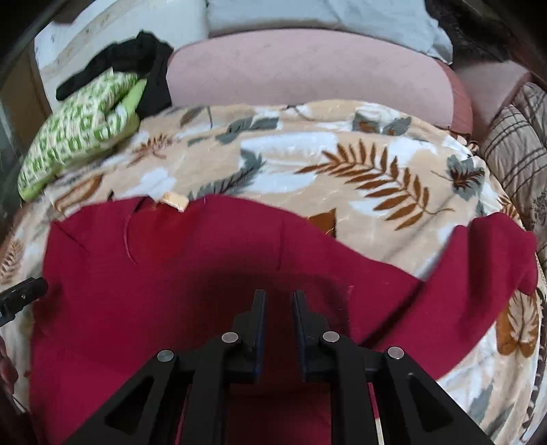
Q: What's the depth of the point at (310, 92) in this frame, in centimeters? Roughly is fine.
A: Its depth is about 31 centimeters.
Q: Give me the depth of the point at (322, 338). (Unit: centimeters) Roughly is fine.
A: Roughly 8 centimeters.
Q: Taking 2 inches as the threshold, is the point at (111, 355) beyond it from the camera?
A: yes
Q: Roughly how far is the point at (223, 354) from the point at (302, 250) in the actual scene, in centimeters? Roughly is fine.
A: They're about 12 centimeters apart.
